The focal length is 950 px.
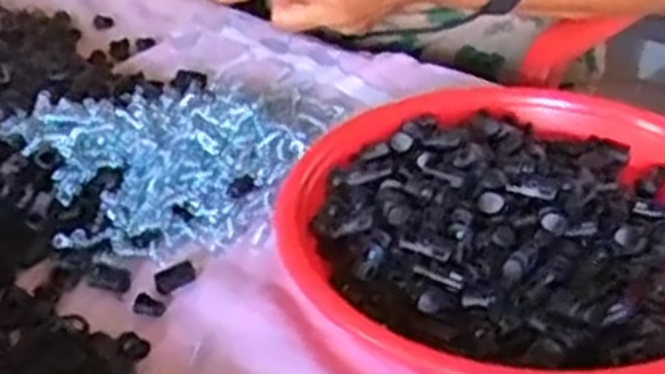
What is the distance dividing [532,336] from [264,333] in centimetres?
12.4

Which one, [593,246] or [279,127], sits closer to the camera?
[593,246]

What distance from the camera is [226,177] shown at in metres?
0.540

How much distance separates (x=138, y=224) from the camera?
0.512 m

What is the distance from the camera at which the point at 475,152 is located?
0.500 meters

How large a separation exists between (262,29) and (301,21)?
0.044m

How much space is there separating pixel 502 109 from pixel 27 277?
0.295 m

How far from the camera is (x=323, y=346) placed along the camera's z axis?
1.448 ft

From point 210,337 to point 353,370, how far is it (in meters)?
0.070

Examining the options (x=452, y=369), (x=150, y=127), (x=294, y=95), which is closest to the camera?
(x=452, y=369)

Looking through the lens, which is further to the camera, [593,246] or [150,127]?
[150,127]

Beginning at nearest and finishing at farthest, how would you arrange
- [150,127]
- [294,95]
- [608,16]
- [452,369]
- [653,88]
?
[452,369]
[150,127]
[294,95]
[608,16]
[653,88]

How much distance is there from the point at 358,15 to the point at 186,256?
266mm

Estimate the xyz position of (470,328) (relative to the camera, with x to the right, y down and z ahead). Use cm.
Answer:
(6.3, 6.4, 43.7)

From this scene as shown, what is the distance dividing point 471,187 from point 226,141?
15.4 centimetres

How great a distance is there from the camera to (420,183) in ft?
1.616

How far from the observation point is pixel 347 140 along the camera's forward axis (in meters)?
0.550

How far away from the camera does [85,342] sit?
1.419 ft

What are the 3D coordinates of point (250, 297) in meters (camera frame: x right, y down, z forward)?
(-0.040, 0.054, 0.472)

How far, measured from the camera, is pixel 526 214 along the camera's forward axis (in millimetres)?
475

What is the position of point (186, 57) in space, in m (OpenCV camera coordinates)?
(-0.106, -0.095, 0.697)

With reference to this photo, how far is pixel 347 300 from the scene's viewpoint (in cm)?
45.5
